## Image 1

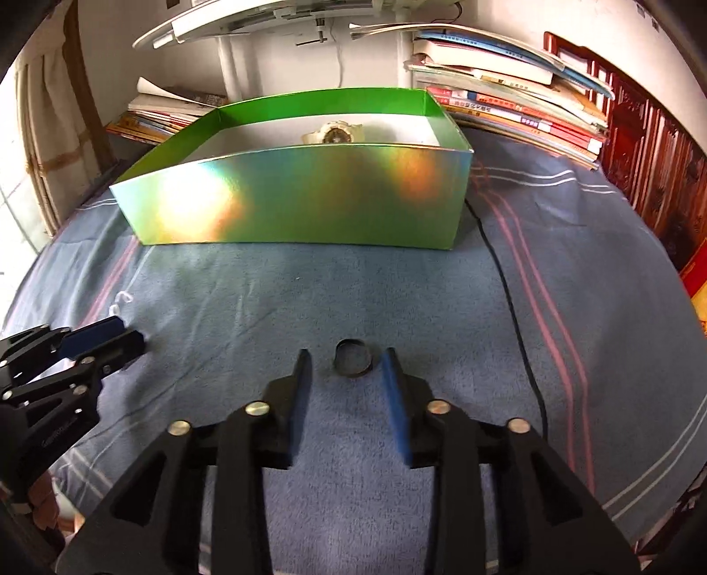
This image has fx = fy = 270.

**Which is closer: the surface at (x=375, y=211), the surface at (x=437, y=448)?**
The surface at (x=437, y=448).

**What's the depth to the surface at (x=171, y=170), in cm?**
14.3 cm.

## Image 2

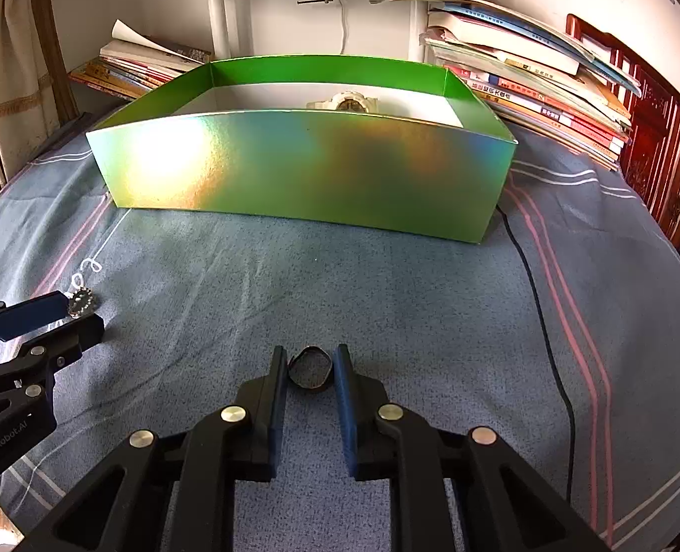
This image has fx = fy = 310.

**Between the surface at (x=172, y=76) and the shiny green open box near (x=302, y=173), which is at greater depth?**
The surface at (x=172, y=76).

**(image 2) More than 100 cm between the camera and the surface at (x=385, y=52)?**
No.

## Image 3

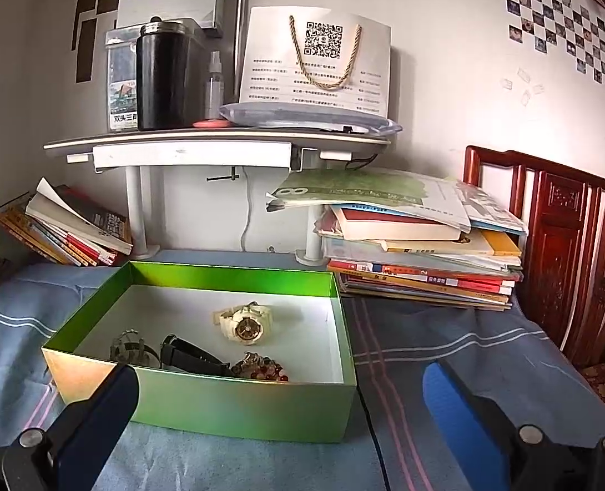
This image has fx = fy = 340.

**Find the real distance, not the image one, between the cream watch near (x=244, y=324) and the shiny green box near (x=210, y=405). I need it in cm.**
14.6 cm.

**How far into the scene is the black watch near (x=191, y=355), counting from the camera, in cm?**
32.2 cm.

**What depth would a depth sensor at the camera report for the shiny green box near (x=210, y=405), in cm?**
24.2 cm.

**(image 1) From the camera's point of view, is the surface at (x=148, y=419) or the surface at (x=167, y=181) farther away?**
The surface at (x=167, y=181).

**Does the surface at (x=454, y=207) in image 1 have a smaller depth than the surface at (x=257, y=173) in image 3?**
Yes.

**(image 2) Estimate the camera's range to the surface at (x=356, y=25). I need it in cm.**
42.8 cm.

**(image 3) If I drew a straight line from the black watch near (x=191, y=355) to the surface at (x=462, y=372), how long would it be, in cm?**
30.4 cm.

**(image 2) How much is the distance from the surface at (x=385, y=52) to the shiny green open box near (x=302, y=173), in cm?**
49.0 cm.

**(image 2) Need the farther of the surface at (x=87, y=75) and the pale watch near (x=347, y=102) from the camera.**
The surface at (x=87, y=75).

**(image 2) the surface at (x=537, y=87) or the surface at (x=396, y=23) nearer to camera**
The surface at (x=537, y=87).

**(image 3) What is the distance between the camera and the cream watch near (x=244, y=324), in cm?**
38.4 cm.

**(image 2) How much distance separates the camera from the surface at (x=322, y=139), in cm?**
14.4 cm.

